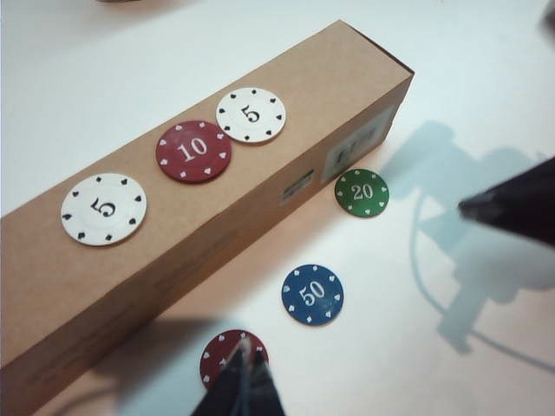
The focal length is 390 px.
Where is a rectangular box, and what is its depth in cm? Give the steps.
Pixel: (321, 95)
Edges: (130, 142), (225, 264)
Apparent size = √((225 − 130)² + (264 − 142)²) = 155 px
Physical size ≈ 8.9 cm
Distance = focal length × physical size ÷ apparent size = 390 × 8.9 ÷ 155 = 22.4 cm
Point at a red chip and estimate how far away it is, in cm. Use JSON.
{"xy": [225, 347], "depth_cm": 22.5}
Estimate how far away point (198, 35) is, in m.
0.337
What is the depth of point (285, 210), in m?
0.255
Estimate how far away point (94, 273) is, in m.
0.175
